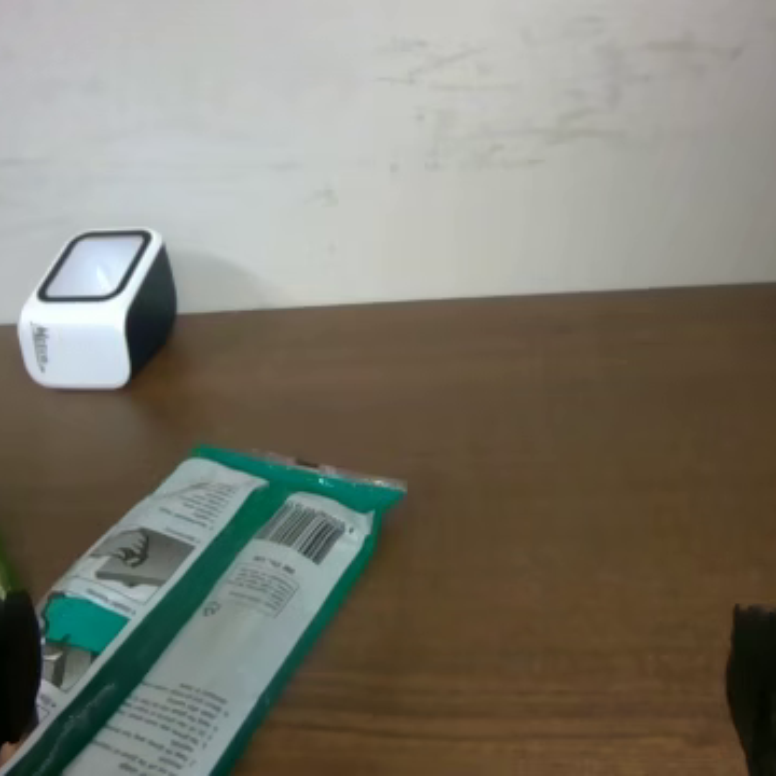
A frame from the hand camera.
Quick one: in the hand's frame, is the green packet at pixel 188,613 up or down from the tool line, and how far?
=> 15.0cm down
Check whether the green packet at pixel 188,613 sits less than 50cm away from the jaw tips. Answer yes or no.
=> yes
